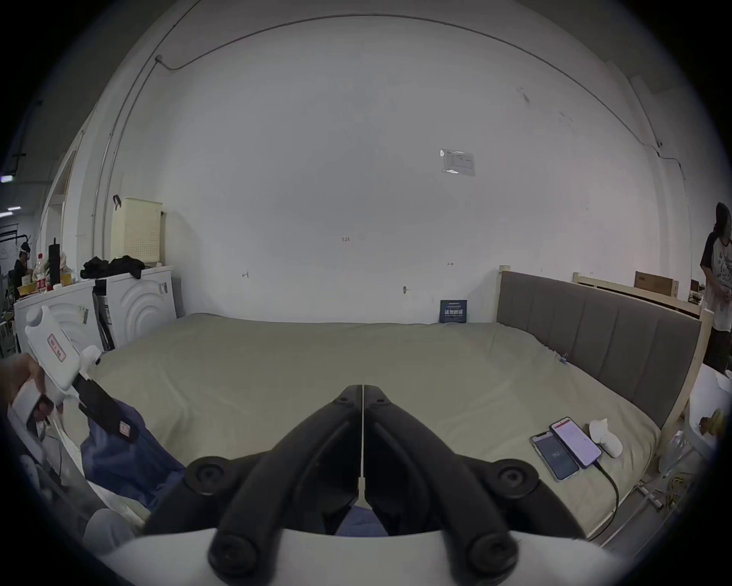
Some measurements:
Depth ordering question: the spot at (359, 365) in front of the spot at (245, 286) relative to the camera? Return JSON. -> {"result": true}
What's the camera's distance to the spot at (464, 146) (mm)? Return JSON. -> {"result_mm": 1077}
camera to the spot at (468, 237) distance pls
(in mm) Return JSON. -> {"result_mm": 1179}
